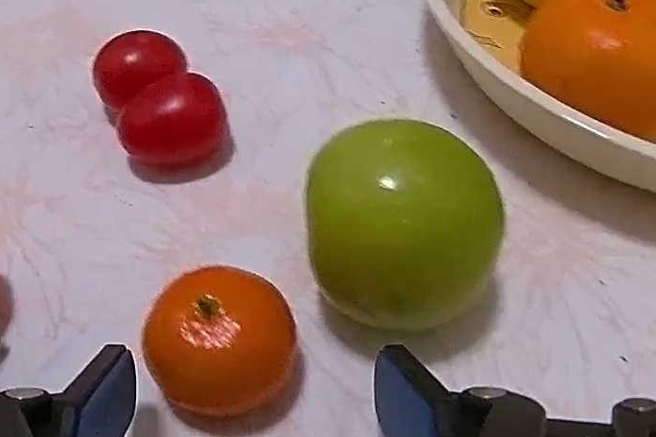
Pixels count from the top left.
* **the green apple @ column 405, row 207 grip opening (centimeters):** 4.7
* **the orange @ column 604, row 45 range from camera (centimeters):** 18.5
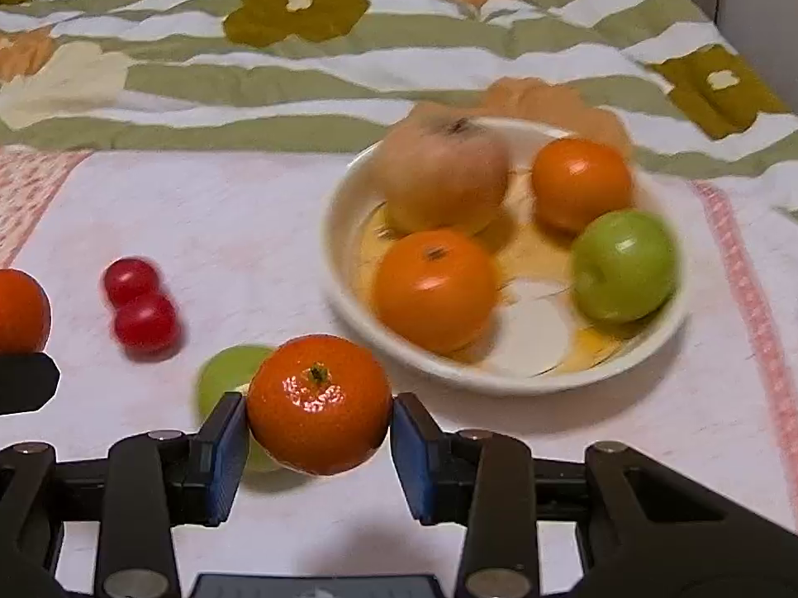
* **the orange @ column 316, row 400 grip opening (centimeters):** 3.2
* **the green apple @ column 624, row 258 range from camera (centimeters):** 25.4
